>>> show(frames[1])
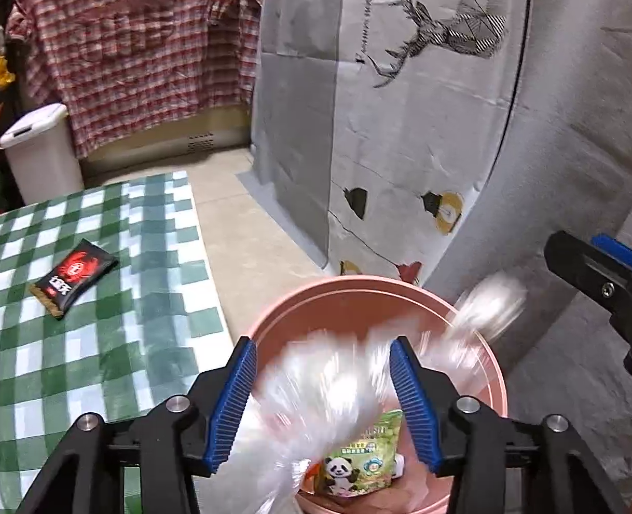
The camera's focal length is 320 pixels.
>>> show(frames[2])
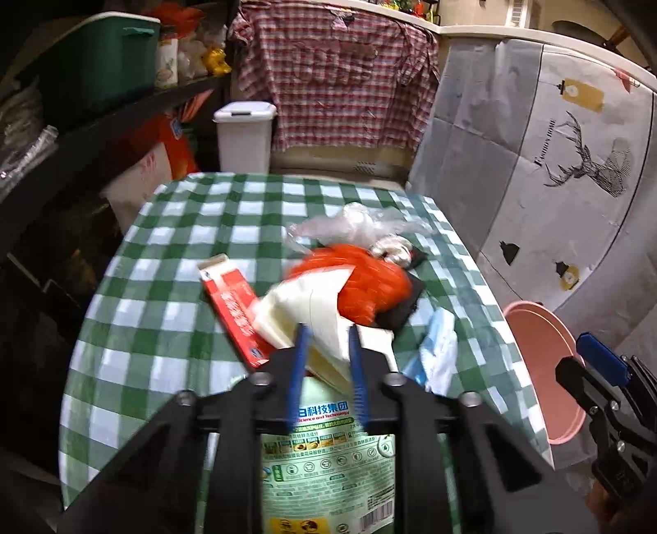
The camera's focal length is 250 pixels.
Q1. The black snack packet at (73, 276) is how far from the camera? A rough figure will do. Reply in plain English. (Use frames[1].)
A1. Maybe 245 millimeters.

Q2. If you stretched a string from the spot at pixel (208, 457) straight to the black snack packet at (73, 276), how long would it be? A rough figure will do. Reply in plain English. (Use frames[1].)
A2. approx 282 millimeters

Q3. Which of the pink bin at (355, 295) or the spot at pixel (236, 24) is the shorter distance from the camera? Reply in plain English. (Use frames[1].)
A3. The closer one is the pink bin at (355, 295).

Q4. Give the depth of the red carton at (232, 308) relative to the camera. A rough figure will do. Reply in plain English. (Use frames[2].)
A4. Around 189 millimeters.

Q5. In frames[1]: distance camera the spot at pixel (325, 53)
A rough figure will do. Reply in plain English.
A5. Close to 492 millimeters.

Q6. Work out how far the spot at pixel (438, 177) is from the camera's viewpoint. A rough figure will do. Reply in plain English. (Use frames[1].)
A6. That's 386 millimeters.

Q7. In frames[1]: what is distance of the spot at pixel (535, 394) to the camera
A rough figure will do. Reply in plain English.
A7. It's about 289 millimeters away.

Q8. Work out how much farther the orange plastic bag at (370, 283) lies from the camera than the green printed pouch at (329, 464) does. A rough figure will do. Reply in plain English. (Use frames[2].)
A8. Just about 59 millimeters.

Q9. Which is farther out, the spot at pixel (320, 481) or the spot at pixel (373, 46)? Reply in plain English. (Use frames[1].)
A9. The spot at pixel (373, 46) sits farther back.

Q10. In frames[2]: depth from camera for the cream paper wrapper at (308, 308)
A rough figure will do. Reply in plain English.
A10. It's 129 millimeters away.

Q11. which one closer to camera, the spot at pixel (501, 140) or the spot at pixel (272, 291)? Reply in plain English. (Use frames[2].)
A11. Should be the spot at pixel (272, 291).

